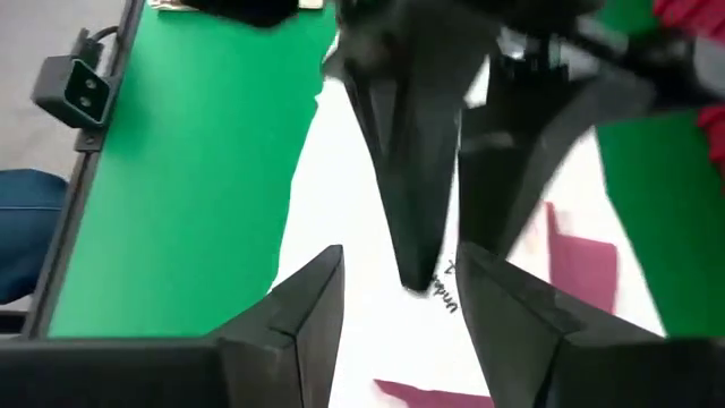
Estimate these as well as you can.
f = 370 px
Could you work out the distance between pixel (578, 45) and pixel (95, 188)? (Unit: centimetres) around 36.3 cm
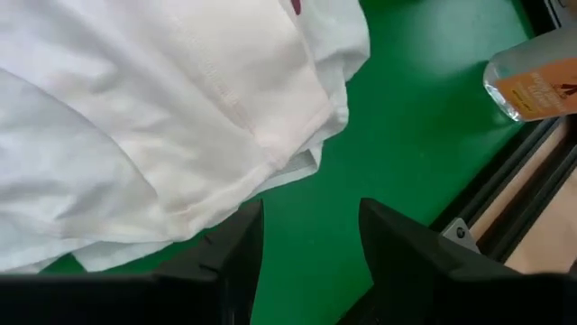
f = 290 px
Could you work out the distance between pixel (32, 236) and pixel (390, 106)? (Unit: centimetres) around 26.0 cm
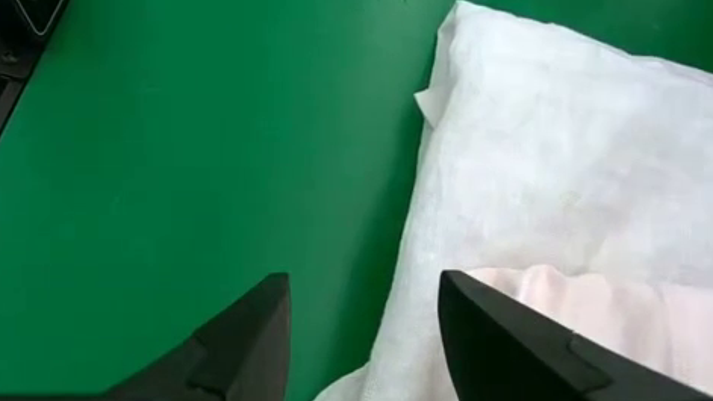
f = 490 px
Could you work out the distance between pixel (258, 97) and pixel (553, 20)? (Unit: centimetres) around 21.9 cm
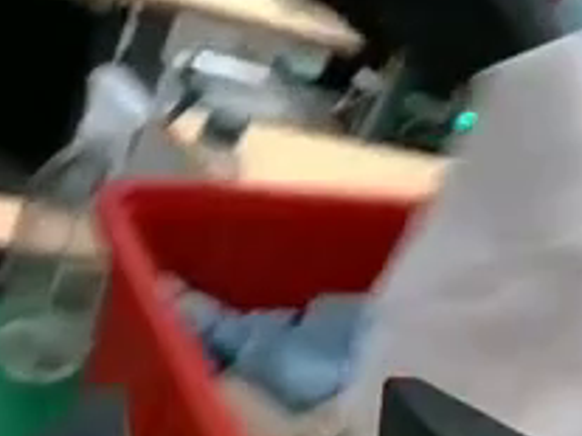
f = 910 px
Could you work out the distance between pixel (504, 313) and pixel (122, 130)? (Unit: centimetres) around 45.3 cm
